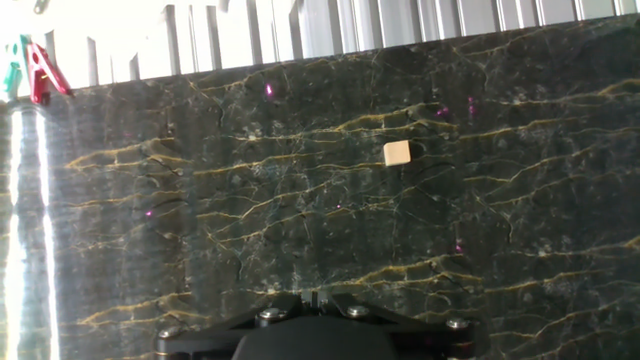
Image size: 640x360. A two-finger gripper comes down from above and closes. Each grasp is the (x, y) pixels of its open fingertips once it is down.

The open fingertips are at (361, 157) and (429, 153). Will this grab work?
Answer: Yes

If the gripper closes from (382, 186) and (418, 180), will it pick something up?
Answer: No

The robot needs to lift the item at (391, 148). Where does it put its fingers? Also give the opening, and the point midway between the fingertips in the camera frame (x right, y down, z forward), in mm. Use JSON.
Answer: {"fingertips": [[377, 156], [413, 152]], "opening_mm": 35, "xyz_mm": [69, -20, 429]}

